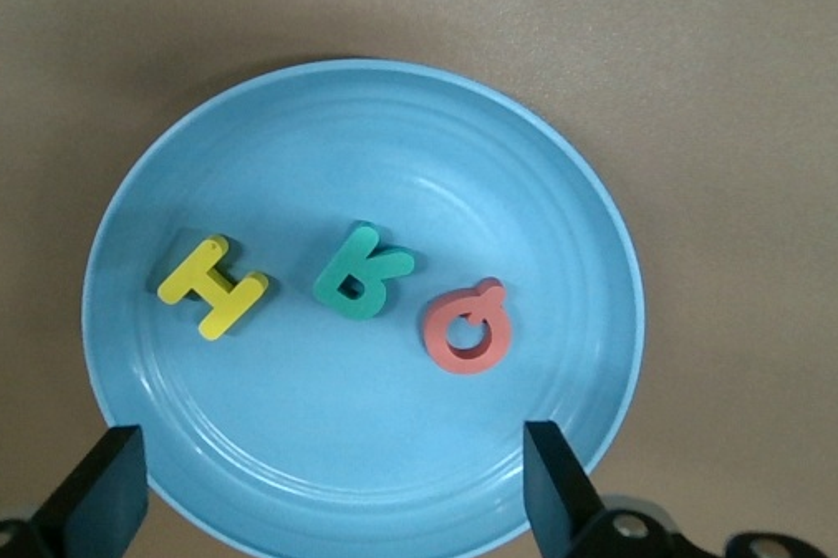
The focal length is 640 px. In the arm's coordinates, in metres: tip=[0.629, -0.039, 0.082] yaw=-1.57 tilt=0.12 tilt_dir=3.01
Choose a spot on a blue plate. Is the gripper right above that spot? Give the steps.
Blue plate: at (310, 436)
Where the gripper would land: (348, 315)
Gap right in the image ≈ -0.017 m
Gap up in the image ≈ -0.056 m
Image right, in the arm's axes = (cos(yaw), sin(yaw)) = (cos(-1.57), sin(-1.57)) = (0.001, -1.000)
Image up, in the arm's axes = (-sin(yaw), cos(yaw)) = (1.000, 0.001)
Move = gap right * image right + gap up * image up = -0.017 * (0.001, -1.000) + (-0.056) * (1.000, 0.001) = (-0.056, 0.017) m
Goal = tip + move = (0.629, -0.039) + (-0.056, 0.017) = (0.573, -0.022) m
Distance to move = sqrt((-0.056)^2 + 0.017^2) = 0.059 m
Lined up (within 0.02 m)? 0.059 >= 0.02, so no
